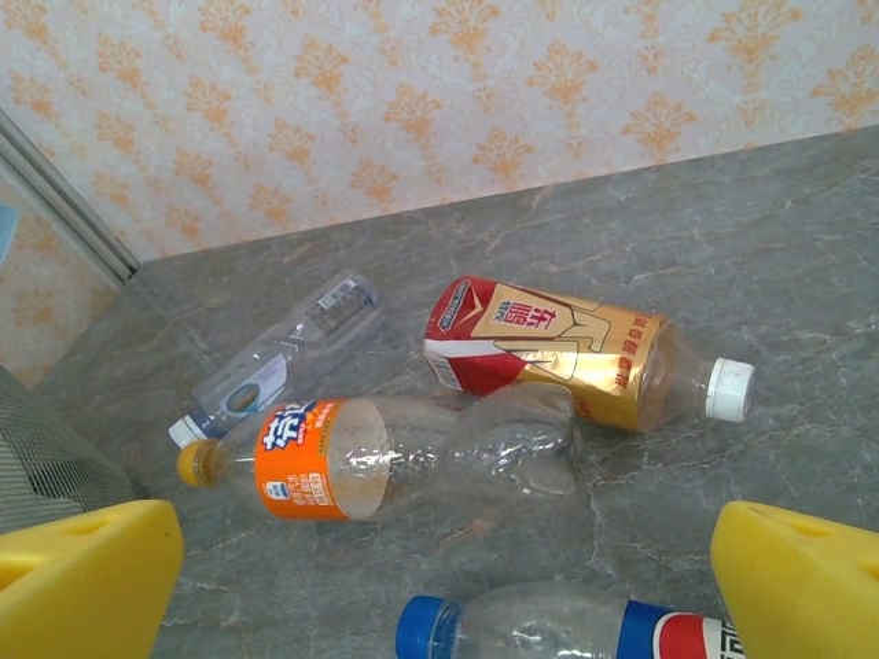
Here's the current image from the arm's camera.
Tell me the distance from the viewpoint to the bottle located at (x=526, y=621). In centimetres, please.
21.3 centimetres
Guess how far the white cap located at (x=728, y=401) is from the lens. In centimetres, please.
25.6 centimetres
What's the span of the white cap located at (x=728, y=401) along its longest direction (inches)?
1.1 inches
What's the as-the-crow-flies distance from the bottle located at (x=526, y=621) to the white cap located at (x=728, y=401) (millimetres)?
139 millimetres
